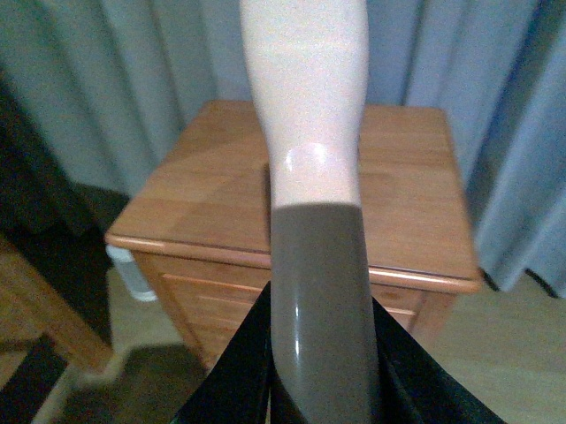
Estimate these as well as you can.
Q1. For this image, determine the depth of the bedside cabinet seen at (211,177). Tell me briefly.
A1. Roughly 0.502 m from the viewpoint.

Q2. Give me the depth of the pale handle seen at (309,106). Tell me briefly.
A2. Estimated at 0.094 m.

Q3. does the spot at (420,299) exceed 0.7 m in distance from the camera
Write 1 for yes and 0 for no.
A3. 0

Q4. Please identify which of the spot at (399,259) and the spot at (485,113) is nearest the camera. Tell me briefly.
A4. The spot at (399,259), I think.

Q5. How far apart, point to point, are the bedside cabinet seen at (211,177) and the spot at (309,128)? Tell me briefly.
A5. Straight line: 0.424 m.

Q6. How far away does the spot at (381,227) sit from the point where this was shot? Tell me briefly.
A6. It's about 0.402 m away.

Q7. Let me know the depth of the spot at (396,387). Tell me briefly.
A7. It's 0.067 m away.

Q8. Of the spot at (390,180) and the spot at (309,128), which one is farther from the camera? Tell me briefly.
A8. That would be the spot at (390,180).

